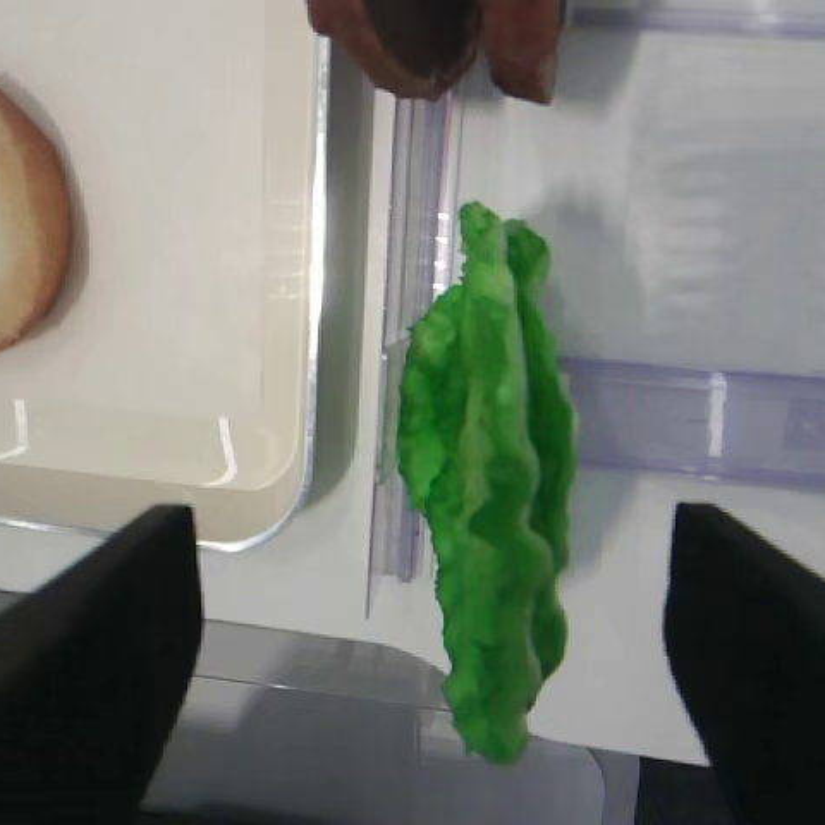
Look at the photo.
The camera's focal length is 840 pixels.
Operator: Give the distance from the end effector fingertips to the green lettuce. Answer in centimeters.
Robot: 2.0 centimeters
